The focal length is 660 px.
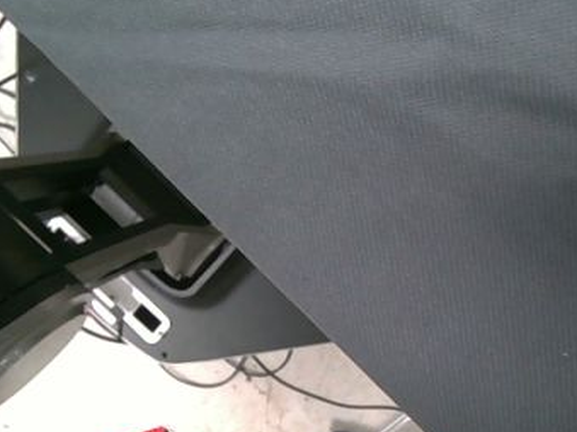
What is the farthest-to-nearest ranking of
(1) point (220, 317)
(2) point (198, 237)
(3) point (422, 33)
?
(1) point (220, 317) > (2) point (198, 237) > (3) point (422, 33)

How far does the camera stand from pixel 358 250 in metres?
0.143

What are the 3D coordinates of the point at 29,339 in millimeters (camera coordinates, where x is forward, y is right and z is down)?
(428, -161, 79)

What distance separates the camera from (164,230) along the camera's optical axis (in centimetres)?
69.0

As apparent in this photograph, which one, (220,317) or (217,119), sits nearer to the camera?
(217,119)

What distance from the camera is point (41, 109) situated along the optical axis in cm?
85.4

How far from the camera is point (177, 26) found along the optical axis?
144mm

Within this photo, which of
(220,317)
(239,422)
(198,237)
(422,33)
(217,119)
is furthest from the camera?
(239,422)

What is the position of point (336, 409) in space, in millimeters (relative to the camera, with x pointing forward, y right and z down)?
(1278, 94, 385)

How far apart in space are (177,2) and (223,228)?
0.048 metres

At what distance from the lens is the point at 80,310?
0.472m

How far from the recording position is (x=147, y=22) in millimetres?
146

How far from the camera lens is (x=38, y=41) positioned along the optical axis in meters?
0.159

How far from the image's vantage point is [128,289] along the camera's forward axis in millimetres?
930

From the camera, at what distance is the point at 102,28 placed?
15.1cm

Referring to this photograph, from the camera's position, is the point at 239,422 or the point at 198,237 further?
the point at 239,422

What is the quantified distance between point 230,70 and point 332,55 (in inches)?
0.89

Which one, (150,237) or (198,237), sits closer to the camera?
(150,237)

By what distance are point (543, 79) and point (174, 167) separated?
8.2cm

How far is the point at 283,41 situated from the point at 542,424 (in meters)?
0.099

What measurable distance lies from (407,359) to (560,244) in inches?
1.73

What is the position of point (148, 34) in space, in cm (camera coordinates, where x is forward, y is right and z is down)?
(14.7, -2.8, -3.7)
